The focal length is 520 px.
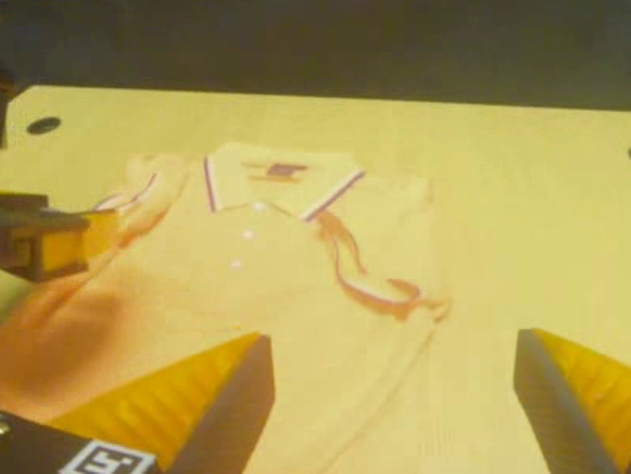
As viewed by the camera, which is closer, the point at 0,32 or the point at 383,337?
the point at 383,337

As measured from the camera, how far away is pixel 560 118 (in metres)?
0.617

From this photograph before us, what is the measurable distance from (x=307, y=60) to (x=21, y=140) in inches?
17.21

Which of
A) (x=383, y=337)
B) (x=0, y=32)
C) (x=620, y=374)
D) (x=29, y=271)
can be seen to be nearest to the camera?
(x=620, y=374)

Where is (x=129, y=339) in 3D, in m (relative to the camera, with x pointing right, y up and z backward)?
(-0.145, -0.096, -0.369)

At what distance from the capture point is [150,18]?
0.669 meters

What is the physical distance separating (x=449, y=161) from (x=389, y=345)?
0.285 metres

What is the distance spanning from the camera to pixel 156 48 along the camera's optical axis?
70.1cm

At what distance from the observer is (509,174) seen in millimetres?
526

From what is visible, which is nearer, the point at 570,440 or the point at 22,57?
the point at 570,440

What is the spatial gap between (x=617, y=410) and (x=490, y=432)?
23.4 cm

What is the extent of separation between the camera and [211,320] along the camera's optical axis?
387 millimetres

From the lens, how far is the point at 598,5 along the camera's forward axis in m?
0.542

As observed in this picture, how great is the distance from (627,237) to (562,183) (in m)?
0.109

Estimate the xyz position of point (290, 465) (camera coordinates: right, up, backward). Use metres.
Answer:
(-0.022, -0.168, -0.293)

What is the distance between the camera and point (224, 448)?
11.5 centimetres

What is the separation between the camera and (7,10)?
2.272 ft

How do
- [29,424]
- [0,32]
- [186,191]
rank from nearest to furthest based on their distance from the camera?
[29,424] → [186,191] → [0,32]

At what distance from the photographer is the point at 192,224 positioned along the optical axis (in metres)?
0.475

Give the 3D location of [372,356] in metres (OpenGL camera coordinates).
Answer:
(0.038, -0.100, -0.356)

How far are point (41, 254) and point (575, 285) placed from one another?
0.408 metres

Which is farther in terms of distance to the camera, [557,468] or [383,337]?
[383,337]

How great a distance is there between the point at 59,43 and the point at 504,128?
73.2 centimetres
